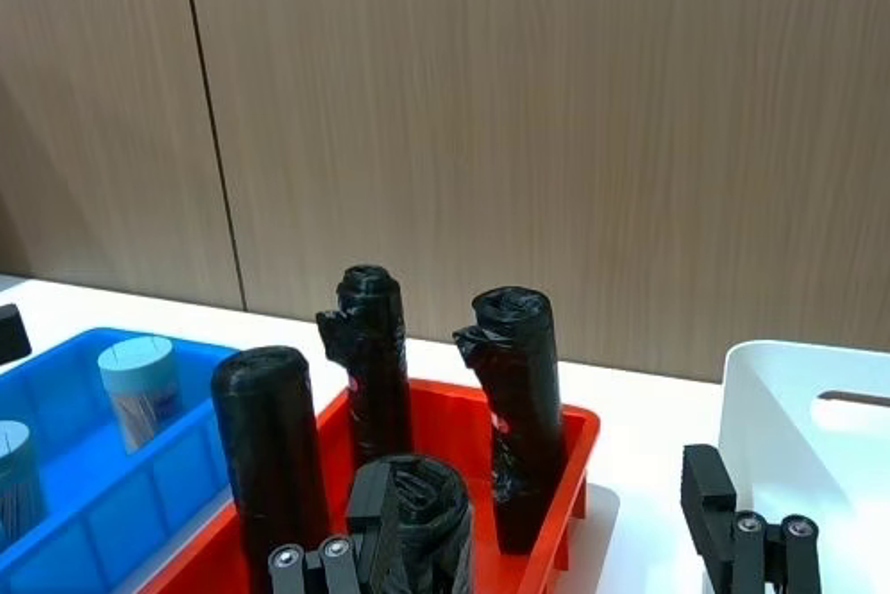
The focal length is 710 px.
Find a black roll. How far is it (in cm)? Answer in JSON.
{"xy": [261, 387], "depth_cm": 32.2}
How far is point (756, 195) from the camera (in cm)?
55.1
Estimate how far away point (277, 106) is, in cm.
65.6
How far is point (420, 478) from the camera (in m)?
0.257
